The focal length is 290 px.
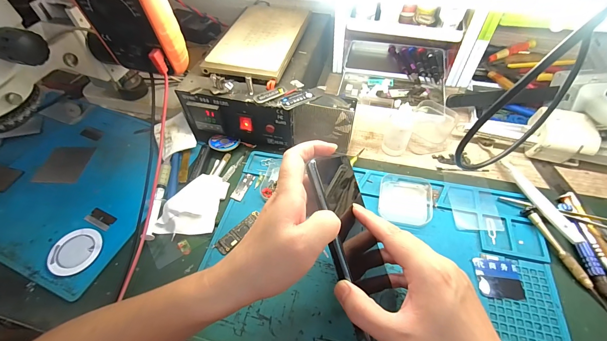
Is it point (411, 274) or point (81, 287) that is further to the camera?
point (81, 287)

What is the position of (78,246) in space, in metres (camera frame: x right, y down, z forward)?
(-0.266, 0.090, 0.341)

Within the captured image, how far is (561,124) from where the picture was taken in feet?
1.245

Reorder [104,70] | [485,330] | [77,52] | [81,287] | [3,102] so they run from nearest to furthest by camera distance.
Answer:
[485,330] → [3,102] → [81,287] → [77,52] → [104,70]

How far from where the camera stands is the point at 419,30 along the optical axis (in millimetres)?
466

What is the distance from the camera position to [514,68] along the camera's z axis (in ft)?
1.578

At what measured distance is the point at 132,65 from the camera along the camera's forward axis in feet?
1.110

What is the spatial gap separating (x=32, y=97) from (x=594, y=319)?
63.0 cm

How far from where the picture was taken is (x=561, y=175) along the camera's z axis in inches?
15.30

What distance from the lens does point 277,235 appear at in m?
0.207

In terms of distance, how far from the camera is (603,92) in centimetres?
38.0

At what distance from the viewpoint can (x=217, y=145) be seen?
1.382ft

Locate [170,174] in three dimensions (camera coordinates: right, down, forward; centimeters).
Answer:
(-18.6, 0.5, 40.0)

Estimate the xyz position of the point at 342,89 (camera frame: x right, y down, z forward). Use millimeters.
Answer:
(68, -142, 506)

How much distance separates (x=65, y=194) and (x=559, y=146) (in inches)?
25.71

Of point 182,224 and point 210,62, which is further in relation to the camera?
point 210,62

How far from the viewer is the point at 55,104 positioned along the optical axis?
492 millimetres

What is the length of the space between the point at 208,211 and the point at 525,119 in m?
0.482

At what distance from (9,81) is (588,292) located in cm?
62.4

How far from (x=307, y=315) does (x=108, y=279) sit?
226mm

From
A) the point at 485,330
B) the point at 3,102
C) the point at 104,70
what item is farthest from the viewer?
the point at 104,70

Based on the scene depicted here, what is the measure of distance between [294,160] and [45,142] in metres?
0.444

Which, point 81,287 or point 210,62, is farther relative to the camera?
point 210,62
